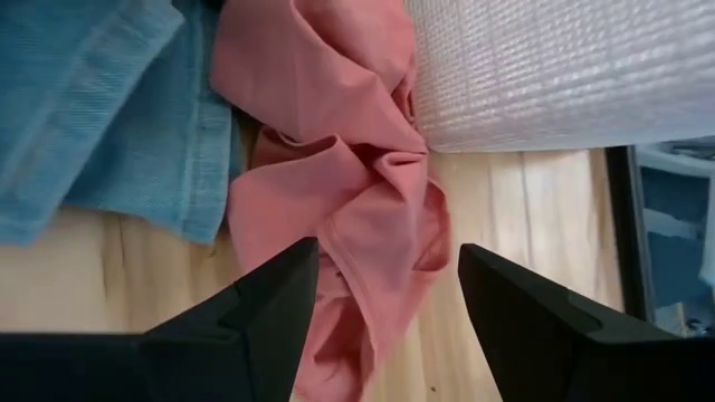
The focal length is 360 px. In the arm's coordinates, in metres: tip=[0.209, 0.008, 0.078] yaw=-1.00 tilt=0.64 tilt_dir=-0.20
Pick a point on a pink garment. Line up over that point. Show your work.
Pink garment: pixel (334, 168)
Spot straight below the gripper: (324, 255)
Error right in the picture ≈ 0.001 m
Error up in the picture ≈ 0.037 m
Picture right, in the arm's axes = (cos(yaw), sin(yaw)) = (cos(-1.00), sin(-1.00)) = (0.540, -0.841)
Picture up, in the arm's axes = (-sin(yaw), cos(yaw)) = (0.841, 0.540)
Move = error right × picture right + error up × picture up = 0.001 × (0.540, -0.841) + 0.037 × (0.841, 0.540) = (0.032, 0.019) m
New position = tip + move = (0.209, 0.008) + (0.032, 0.019) = (0.241, 0.027) m
Length of the move = √(0.032² + 0.019²) = 0.037 m
Already lined up (within 0.02 m)? 0.037 ≥ 0.02, so no
